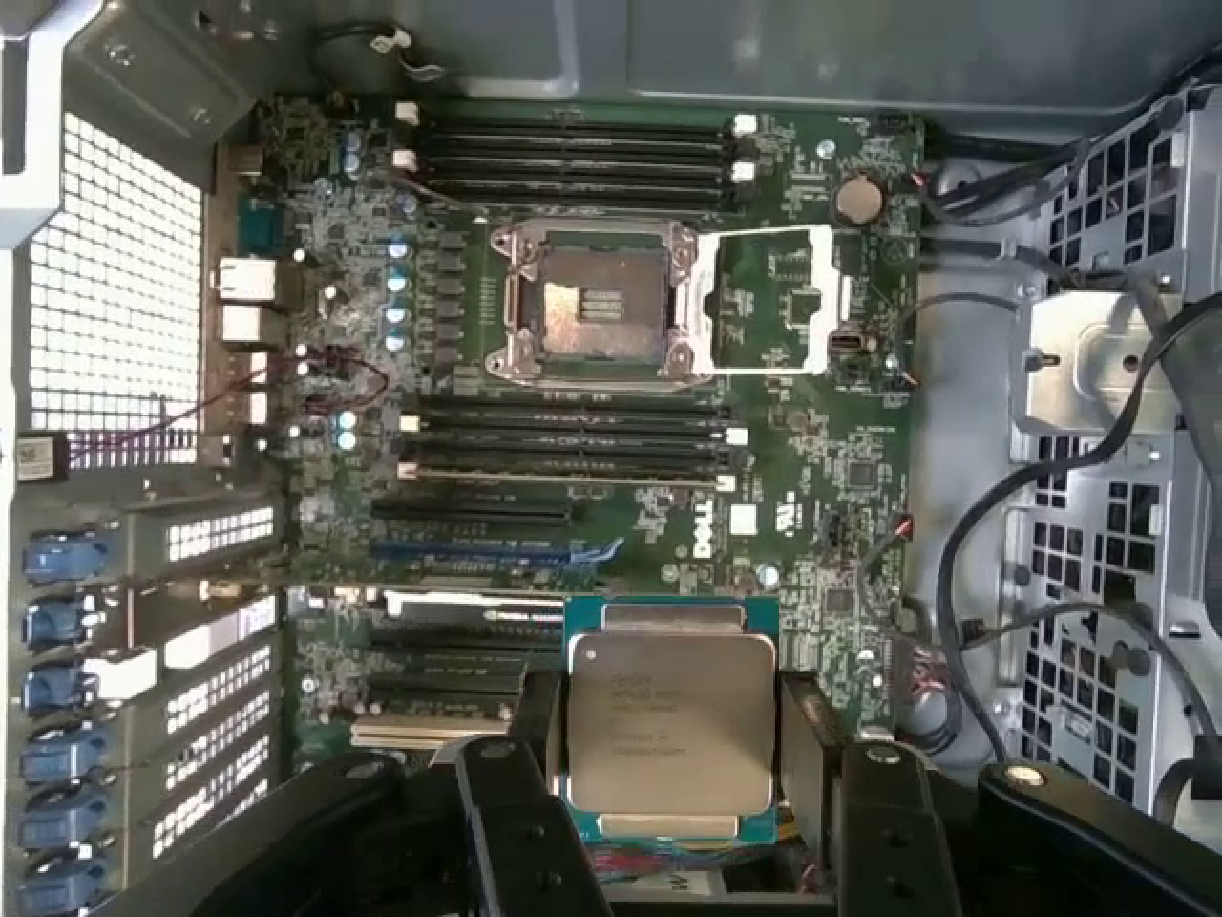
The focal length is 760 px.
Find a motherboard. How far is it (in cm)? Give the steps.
Position in the image: (596, 333)
Edge pixels: (285, 427), (908, 443)
Size in pixels = √((908 - 285)² + (443 - 427)²) = 623 px
Actual size ≈ 28.4 cm
Distance from the camera = focal length · actual size / size in pixels = 760 · 28.4 / 623 = 34.6 cm
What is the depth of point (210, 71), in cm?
26.4
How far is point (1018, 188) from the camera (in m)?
0.357
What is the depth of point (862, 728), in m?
0.350
